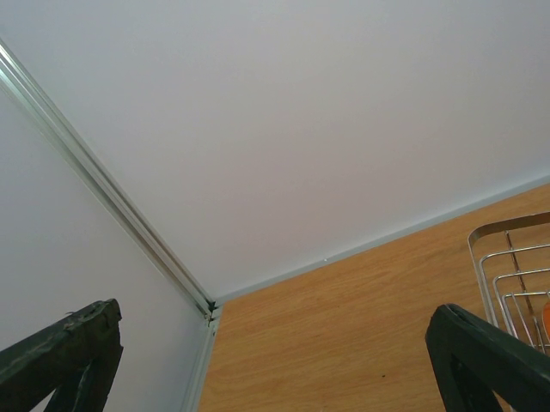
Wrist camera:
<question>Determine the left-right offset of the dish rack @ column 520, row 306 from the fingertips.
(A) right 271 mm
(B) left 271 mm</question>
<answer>A</answer>
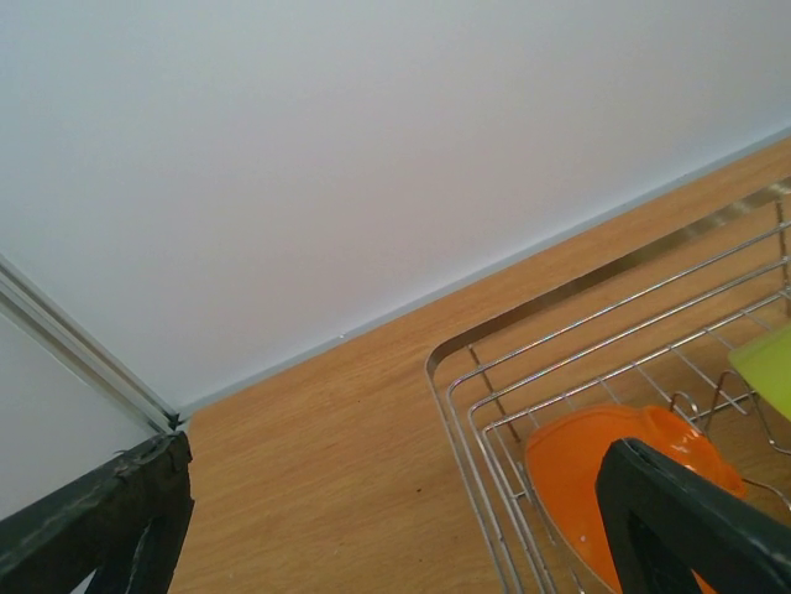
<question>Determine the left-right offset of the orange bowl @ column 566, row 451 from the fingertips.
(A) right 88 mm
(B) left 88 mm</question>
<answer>A</answer>
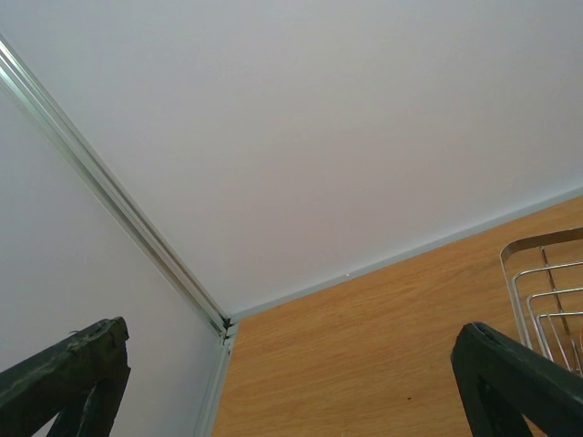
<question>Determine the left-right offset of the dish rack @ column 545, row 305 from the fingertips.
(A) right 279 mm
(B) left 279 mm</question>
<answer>A</answer>
